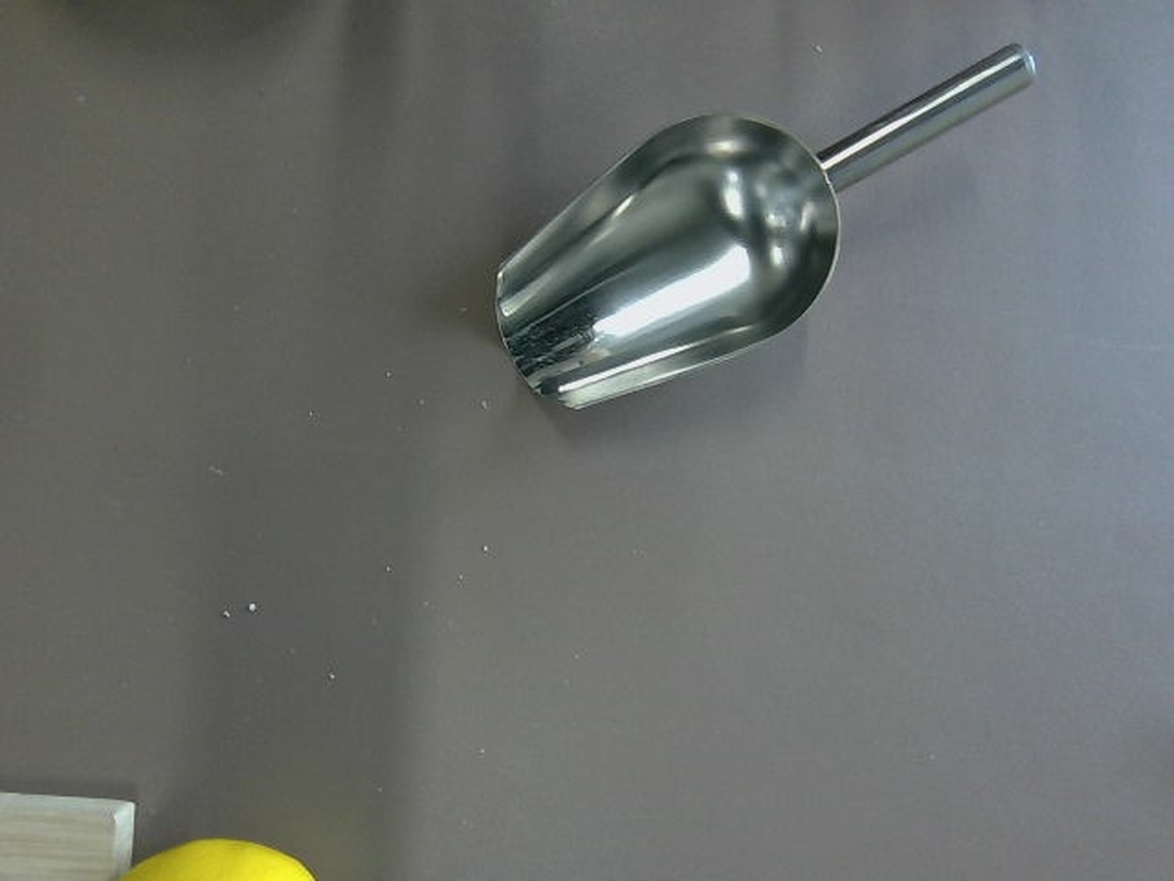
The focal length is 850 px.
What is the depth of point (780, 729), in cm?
37.4
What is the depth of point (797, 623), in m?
0.377
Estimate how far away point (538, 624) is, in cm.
37.1
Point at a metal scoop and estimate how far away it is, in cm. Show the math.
Pixel: (670, 256)
Edge pixels: (704, 117), (826, 284)
Size in the image = √((826 − 704)² + (284 − 117)²) = 207 px
Physical size ≈ 8.5 cm
Distance from the camera = focal length × physical size / size in the image = 850 × 8.5 / 207 = 34.9 cm
